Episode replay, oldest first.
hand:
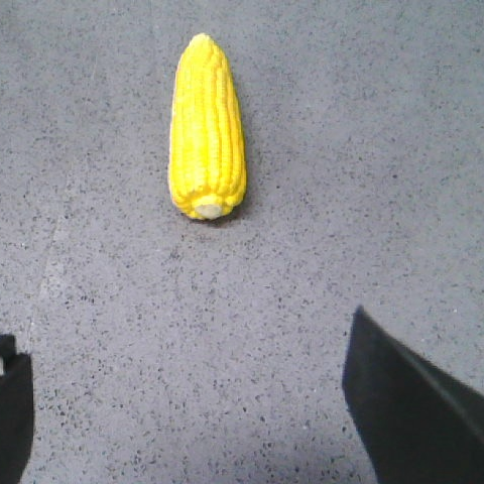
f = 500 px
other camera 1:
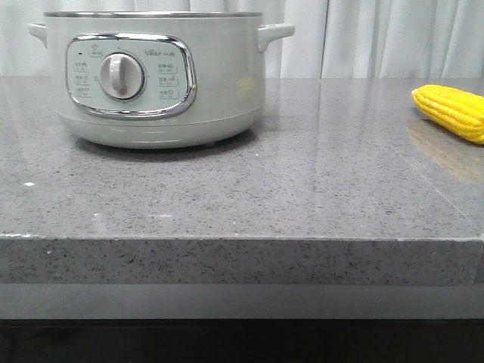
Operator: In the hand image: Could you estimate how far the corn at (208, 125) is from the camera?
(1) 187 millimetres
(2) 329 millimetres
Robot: 2
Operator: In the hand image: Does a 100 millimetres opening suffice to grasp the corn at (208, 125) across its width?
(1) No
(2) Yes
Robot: 2
